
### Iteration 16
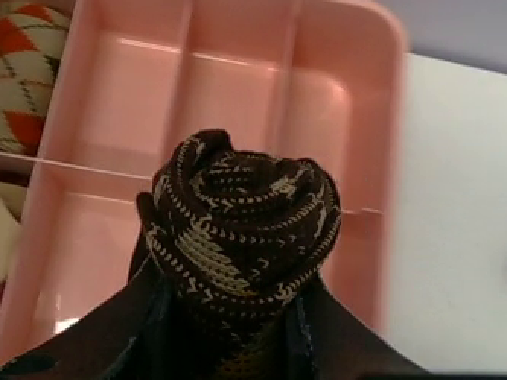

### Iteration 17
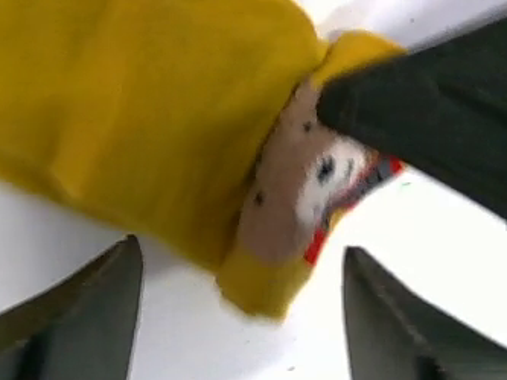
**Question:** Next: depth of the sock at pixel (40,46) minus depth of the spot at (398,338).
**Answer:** ~0.055 meters

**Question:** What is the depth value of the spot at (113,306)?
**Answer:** ~0.121 meters

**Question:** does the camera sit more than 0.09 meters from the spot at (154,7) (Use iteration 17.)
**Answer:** yep

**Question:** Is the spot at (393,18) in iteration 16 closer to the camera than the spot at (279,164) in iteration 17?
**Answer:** nope

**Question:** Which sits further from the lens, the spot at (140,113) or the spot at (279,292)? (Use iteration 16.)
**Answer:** the spot at (140,113)

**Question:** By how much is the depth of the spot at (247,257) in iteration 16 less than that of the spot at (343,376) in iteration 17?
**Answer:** 0.140 meters

